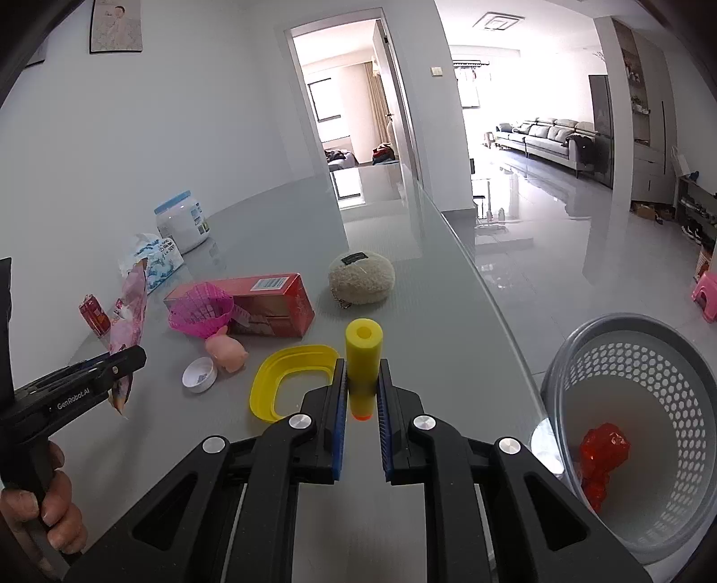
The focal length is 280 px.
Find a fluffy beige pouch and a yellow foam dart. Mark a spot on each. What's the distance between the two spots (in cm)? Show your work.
Fluffy beige pouch: pixel (360, 280), depth ≈ 25.4 cm
Yellow foam dart: pixel (362, 358), depth ≈ 9.0 cm
Difference across the image ≈ 4.0 cm
Depth difference = 25.4 − 9.0 = 16.4 cm
Total distance = √(difference across the image² + depth difference²) = √(4.0² + 16.4²) = 16.9 cm
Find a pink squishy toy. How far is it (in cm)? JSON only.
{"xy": [225, 351], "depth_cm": 22.5}
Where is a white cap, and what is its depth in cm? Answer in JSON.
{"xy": [198, 374], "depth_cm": 23.9}
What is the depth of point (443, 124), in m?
1.722
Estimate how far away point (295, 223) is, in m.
0.557
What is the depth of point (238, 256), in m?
0.488
